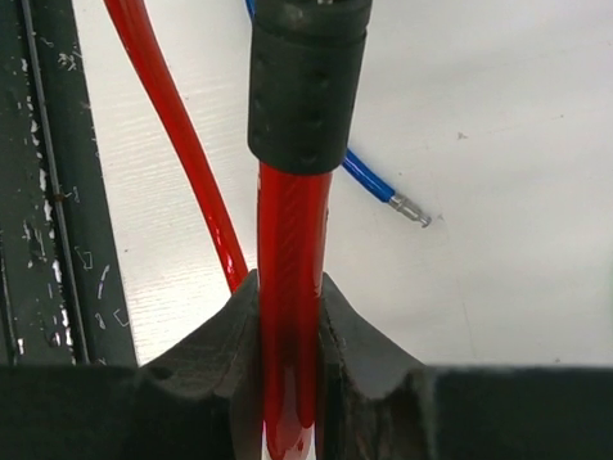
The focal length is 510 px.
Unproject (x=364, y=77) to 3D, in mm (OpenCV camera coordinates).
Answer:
(43, -114, 375)

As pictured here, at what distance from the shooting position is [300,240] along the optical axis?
94 mm

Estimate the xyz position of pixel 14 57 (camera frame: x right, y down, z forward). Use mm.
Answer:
(-228, -135, 380)

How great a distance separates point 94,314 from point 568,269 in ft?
1.15

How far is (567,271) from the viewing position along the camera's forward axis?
0.36 meters

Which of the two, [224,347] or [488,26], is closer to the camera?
[224,347]

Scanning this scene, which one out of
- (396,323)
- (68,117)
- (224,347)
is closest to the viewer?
(224,347)

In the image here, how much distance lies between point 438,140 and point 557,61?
4.21 inches

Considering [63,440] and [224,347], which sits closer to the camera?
[63,440]

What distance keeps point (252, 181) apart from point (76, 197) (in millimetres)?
140

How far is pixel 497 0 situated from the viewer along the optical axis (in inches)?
14.81

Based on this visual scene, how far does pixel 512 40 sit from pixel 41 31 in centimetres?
36.5

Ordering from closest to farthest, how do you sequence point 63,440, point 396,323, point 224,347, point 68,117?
point 63,440, point 224,347, point 396,323, point 68,117

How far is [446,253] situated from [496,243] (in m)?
0.04

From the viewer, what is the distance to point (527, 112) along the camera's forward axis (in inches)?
14.59

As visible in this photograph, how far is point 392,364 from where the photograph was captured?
0.08 m

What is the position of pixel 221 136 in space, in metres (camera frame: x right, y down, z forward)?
(-0.064, -0.070, 0.374)

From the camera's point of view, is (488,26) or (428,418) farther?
(488,26)

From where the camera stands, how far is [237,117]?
0.38 m

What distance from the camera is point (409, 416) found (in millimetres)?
37

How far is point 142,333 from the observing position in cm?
36.5

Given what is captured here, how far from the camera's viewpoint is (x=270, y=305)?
0.11m

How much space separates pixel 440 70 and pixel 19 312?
0.36 metres
